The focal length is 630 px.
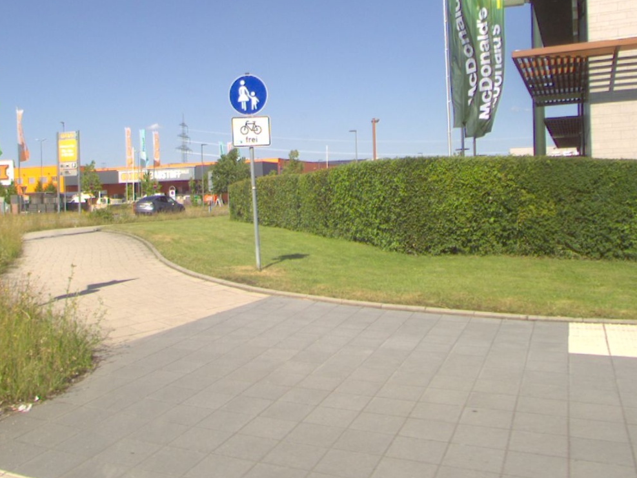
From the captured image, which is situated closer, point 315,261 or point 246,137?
point 246,137

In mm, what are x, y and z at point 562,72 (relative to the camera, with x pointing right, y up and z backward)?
(6432, 4285, -17359)

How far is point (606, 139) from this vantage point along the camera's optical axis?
15.3 m

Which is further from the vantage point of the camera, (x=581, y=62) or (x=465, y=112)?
(x=465, y=112)

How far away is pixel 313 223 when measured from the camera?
16544 mm

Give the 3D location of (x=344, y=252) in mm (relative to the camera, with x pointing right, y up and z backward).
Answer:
(489, -244, -12399)

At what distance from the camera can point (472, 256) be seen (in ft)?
36.4

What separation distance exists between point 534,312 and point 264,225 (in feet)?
49.5

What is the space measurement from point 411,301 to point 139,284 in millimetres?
3985

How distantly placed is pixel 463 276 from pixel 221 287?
3.35m

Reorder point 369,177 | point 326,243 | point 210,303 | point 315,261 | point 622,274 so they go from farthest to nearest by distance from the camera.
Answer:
1. point 326,243
2. point 369,177
3. point 315,261
4. point 622,274
5. point 210,303

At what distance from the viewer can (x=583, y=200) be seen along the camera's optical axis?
403 inches

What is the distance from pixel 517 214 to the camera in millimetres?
10699

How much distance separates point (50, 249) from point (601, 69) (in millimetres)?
13615

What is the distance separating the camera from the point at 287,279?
9.02 m

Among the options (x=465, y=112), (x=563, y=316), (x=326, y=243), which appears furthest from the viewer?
(x=465, y=112)

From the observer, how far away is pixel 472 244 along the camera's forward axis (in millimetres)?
11336

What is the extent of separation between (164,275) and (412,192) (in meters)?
4.58

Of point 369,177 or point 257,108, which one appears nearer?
point 257,108

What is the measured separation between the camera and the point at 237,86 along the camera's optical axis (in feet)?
30.9

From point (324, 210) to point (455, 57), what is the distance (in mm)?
10702

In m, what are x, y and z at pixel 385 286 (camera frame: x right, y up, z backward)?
(0.84, -0.57, -8.32)

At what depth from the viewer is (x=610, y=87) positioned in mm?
15196
